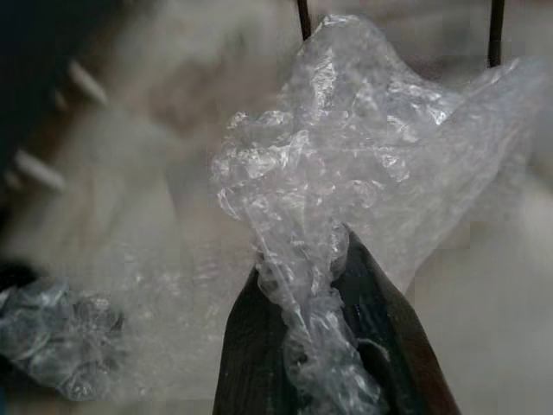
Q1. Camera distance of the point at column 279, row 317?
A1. 0.064 metres

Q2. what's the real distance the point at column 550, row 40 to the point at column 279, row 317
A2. 1.160 metres

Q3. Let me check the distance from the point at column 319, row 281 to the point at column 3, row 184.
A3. 1.121 metres

